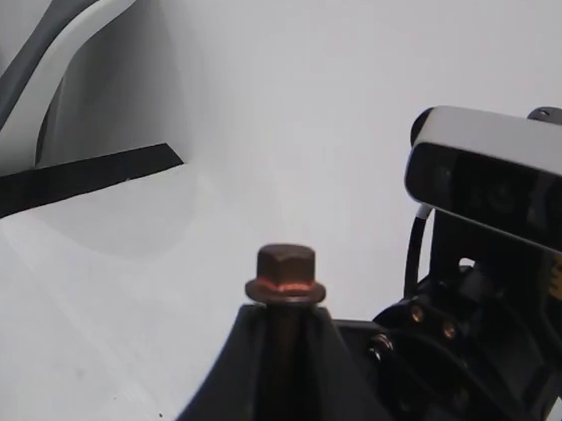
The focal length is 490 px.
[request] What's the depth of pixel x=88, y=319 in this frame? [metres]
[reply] Close to 0.464 m.
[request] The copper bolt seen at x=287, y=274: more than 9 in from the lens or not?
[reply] No
